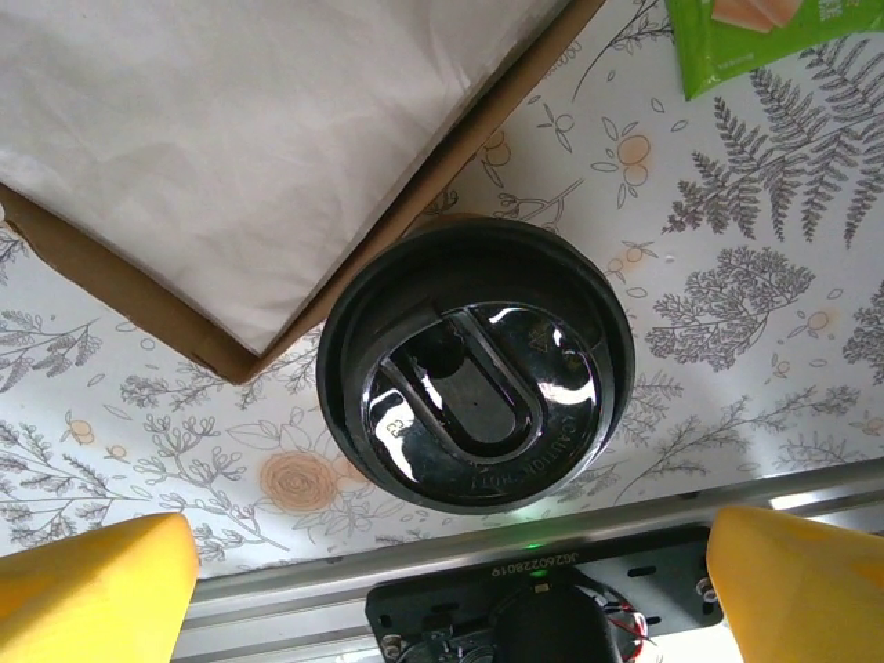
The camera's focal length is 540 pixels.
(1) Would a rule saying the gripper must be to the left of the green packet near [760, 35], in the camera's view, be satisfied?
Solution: yes
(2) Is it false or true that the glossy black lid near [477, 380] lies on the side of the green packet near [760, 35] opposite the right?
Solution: true
